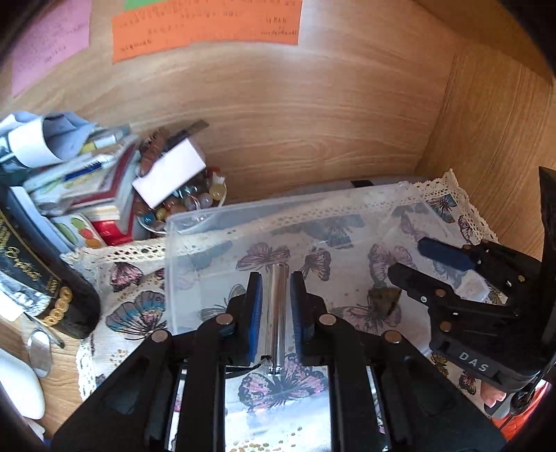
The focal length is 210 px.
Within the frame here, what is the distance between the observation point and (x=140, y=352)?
0.170 ft

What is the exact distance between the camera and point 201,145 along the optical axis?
0.240 metres

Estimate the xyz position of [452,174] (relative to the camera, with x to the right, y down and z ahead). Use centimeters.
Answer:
(32.2, -9.3, 28.9)

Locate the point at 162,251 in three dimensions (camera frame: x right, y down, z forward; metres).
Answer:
(-0.114, 0.027, 0.187)

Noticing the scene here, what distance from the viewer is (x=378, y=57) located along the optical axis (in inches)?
8.06

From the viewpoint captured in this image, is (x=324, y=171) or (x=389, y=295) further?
(x=324, y=171)

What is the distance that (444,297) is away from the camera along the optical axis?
0.313 feet

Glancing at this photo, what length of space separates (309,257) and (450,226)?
10.70 inches

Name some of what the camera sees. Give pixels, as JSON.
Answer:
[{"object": "clear plastic bin", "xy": [195, 219]}, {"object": "dark wine bottle", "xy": [42, 285]}, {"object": "silver metal cylinder", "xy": [276, 313]}]

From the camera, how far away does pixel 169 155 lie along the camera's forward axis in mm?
169

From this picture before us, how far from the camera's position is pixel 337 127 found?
282 mm

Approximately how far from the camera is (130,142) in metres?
0.154

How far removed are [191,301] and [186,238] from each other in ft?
0.196

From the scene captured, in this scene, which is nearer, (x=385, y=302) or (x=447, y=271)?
(x=385, y=302)

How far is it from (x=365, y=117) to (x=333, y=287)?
0.825 ft

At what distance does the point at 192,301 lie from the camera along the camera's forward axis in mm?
180

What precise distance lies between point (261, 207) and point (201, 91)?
0.152m

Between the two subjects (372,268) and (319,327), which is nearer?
(319,327)
